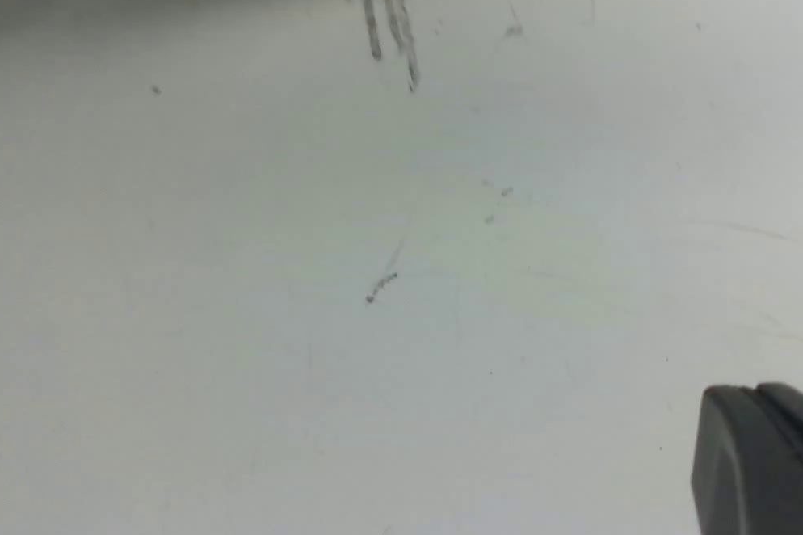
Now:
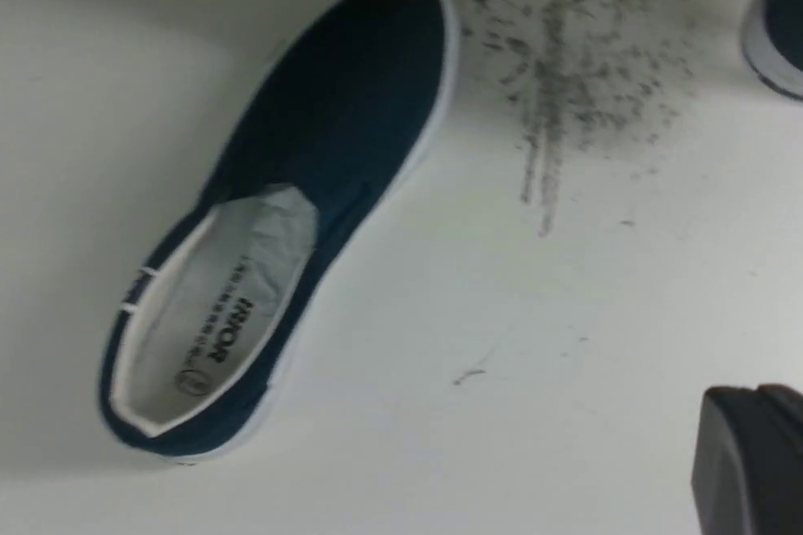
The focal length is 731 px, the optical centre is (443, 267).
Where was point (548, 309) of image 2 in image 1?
[447, 179]
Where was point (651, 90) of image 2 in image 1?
out of view
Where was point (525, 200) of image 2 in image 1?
[376, 55]
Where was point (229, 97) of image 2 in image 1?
[10, 84]
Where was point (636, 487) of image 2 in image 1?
[624, 355]
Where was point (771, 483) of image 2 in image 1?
on the gripper
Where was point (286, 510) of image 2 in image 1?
[219, 522]
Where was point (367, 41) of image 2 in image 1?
out of view
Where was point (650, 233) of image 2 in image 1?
[545, 31]
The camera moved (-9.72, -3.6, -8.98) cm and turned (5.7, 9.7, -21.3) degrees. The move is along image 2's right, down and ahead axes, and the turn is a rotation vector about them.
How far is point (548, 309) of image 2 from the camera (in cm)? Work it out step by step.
In image 1: (447, 179)
Lens distortion: small
With the camera's turn undone = (447, 179) rotated by (-5.7, -9.7, 21.3) degrees = (344, 235)
Shift in x = 344 − 548 = -204 px
Pixels from centre = 344 − 443 = -99 px
Depth = (focal length × move right − pixels from centre × move ahead) / shift = (731 × (-9.72) − (-99) × (-8.98)) / (-204) = (-7105.32 − 889.02) / (-204) = -7994.34 / (-204) = 39.2 cm
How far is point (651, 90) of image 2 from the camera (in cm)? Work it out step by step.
In image 1: out of view, so can't triangulate
Depth ≈ 42.7 cm
